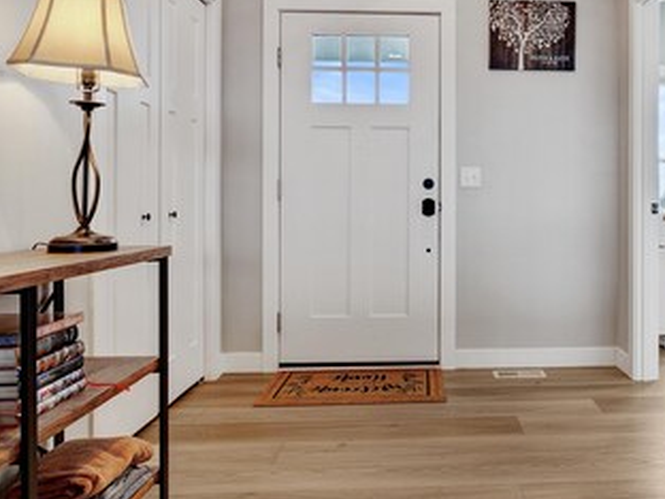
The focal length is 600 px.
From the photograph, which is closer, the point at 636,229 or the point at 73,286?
the point at 73,286

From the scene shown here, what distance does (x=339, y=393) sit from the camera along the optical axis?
3.03 metres

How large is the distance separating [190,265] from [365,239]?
35.2 inches

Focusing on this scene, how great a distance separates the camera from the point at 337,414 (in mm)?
2752

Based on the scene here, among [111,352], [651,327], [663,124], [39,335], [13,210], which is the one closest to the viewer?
[39,335]

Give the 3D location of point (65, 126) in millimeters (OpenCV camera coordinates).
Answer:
(-767, -372, 1999)

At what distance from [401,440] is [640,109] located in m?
1.99

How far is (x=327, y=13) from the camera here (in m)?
3.33

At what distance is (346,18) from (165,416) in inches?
91.0

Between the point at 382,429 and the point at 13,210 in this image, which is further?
the point at 382,429

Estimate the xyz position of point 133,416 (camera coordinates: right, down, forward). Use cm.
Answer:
(-76, 67, 268)

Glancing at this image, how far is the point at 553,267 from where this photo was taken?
10.6ft

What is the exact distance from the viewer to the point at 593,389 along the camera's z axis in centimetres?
283

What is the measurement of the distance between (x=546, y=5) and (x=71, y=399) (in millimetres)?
2900

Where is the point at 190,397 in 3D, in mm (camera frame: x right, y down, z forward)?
(-636, 702, 3134)

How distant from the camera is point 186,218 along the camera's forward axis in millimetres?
3088

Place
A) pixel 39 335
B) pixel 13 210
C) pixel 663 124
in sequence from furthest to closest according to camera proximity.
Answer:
1. pixel 663 124
2. pixel 13 210
3. pixel 39 335

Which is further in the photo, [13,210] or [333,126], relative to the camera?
[333,126]

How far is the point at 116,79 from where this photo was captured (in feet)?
5.54

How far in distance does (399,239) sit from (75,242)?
1968mm

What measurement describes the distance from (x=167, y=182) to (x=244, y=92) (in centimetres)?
84

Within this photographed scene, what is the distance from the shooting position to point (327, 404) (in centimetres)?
289

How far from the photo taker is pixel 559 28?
3.12 meters
